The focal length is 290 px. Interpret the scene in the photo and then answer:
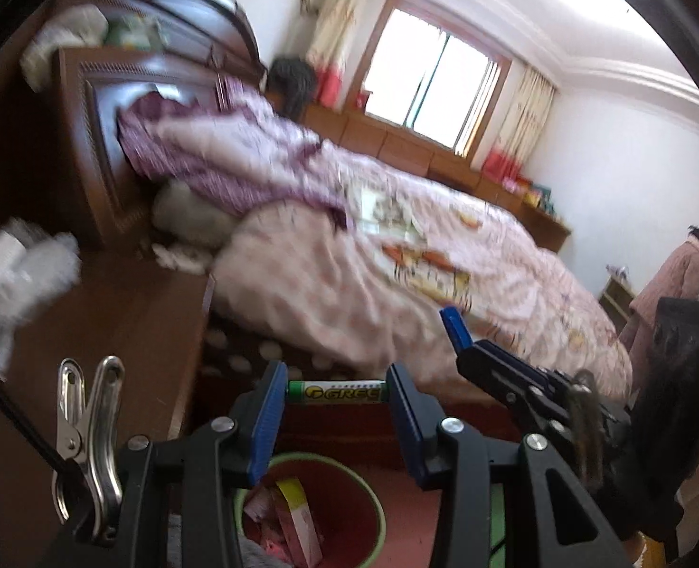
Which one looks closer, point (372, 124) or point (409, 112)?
point (372, 124)

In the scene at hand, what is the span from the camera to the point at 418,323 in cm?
44.3

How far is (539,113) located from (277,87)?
308.5 cm

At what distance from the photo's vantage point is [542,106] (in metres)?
2.543

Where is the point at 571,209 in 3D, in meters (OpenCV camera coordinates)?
(2.356, -0.803, 2.354)

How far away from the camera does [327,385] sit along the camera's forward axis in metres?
0.111

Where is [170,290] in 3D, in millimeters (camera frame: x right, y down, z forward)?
(-197, 6, 278)

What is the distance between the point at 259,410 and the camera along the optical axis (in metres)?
0.082

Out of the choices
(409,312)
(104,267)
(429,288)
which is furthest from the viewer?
(429,288)

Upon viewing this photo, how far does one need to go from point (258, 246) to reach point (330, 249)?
0.372 ft

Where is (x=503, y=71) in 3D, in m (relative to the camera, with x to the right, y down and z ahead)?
(1.864, -2.536, 2.407)

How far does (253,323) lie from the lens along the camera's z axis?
36.4 centimetres

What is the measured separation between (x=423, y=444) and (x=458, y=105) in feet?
12.027

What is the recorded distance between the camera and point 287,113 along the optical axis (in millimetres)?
2188

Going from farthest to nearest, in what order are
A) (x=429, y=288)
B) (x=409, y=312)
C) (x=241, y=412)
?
(x=429, y=288) → (x=409, y=312) → (x=241, y=412)

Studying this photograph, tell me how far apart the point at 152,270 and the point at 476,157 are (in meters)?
3.598

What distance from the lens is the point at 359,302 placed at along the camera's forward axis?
16.58 inches

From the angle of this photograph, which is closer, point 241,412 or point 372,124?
point 241,412

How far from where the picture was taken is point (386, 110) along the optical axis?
2771 mm

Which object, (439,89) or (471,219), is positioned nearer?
(471,219)

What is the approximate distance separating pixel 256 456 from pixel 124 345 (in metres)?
0.221

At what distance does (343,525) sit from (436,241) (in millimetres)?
769

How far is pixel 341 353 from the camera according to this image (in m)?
0.392
